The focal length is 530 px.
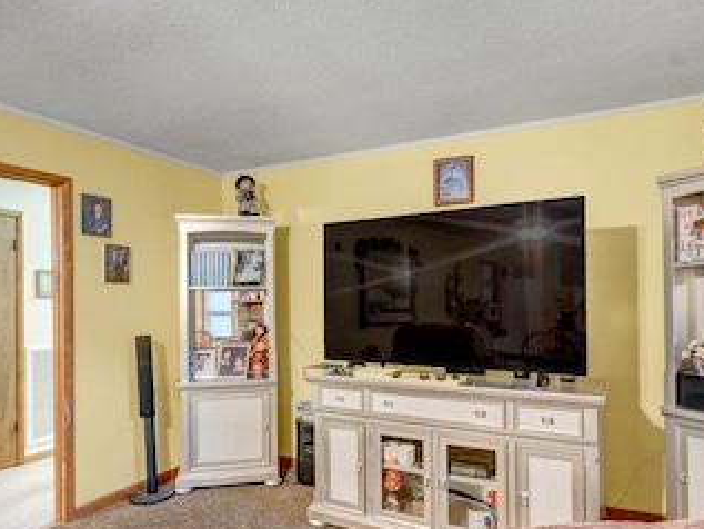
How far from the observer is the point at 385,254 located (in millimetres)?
3148

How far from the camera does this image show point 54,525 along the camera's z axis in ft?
9.80

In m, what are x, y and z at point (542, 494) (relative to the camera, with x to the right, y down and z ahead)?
(0.90, 1.09, 2.45)

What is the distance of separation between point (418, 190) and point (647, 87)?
1419 mm

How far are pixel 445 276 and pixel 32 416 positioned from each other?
3651mm

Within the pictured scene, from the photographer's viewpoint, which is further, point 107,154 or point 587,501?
point 107,154

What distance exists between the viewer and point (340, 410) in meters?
2.99

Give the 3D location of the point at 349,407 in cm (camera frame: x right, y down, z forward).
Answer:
(-2, 82, 297)

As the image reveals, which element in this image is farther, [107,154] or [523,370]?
[107,154]

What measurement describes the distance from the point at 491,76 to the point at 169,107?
170 centimetres

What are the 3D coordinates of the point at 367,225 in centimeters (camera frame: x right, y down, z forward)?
(9, -23, 323)

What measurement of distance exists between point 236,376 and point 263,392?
0.22 metres

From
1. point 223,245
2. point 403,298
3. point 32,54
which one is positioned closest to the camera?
point 32,54

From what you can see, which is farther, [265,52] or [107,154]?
[107,154]

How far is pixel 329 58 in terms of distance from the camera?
2.36 metres

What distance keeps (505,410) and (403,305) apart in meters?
0.83

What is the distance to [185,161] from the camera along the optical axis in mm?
3958

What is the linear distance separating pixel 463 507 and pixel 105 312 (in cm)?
246

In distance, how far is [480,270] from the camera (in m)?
2.82

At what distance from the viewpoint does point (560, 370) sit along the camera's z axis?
258 cm

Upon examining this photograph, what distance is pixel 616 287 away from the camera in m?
2.98

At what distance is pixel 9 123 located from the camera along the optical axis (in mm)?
2917

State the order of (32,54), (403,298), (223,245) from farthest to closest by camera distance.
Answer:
(223,245) → (403,298) → (32,54)
